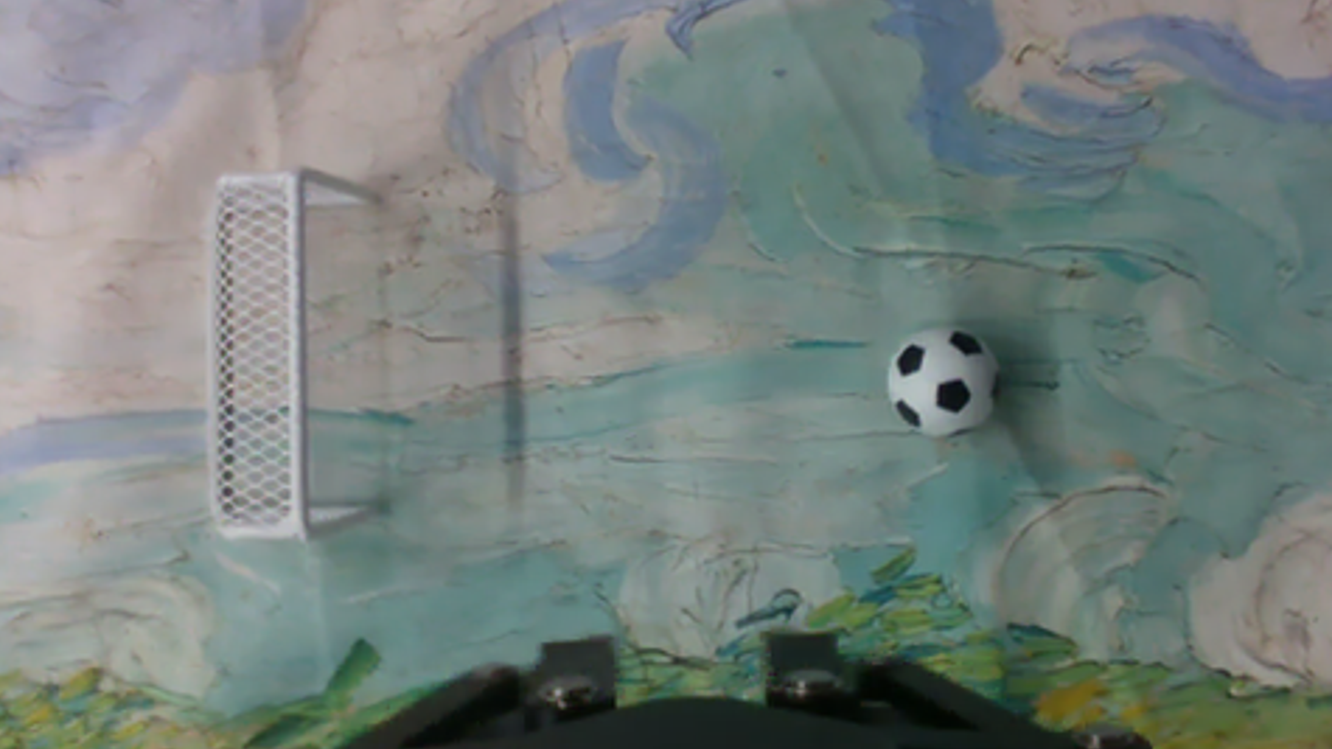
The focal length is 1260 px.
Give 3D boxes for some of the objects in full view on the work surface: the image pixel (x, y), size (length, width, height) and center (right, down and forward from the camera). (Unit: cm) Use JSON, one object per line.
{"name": "white toy soccer goal", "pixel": [259, 441], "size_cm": [11.8, 7.6, 6.2], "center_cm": [-12.5, -0.7, 41.7]}

